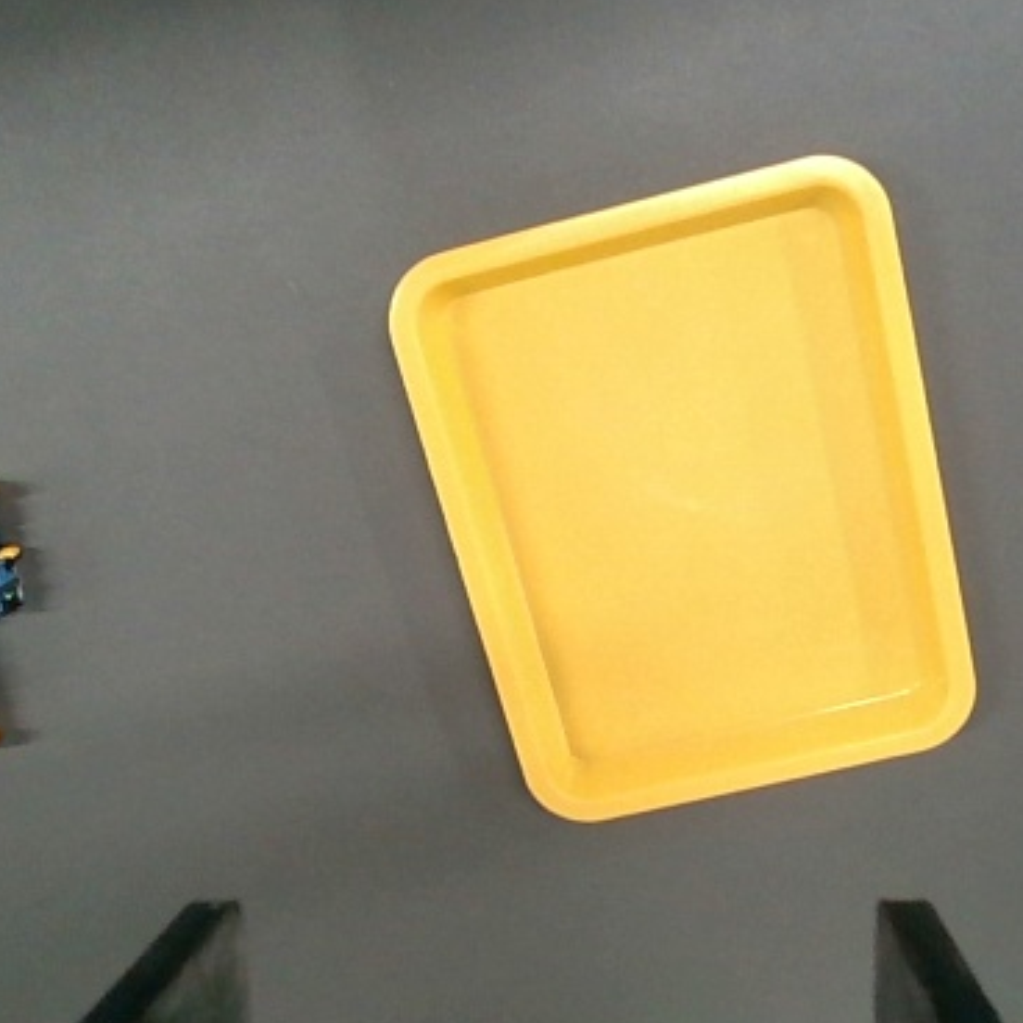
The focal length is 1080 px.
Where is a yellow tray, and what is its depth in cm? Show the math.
Location: (668, 390)
Opposite edges: (626, 205), (758, 785)
Size in pixels = sqrt((758 - 626)^2 + (785 - 205)^2) = 595 px
Actual size ≈ 33.6 cm
Depth = focal length * actual size / size in pixels = 1080 * 33.6 / 595 = 61.0 cm
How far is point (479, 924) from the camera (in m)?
0.696
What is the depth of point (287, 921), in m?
0.701
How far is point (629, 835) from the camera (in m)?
0.676
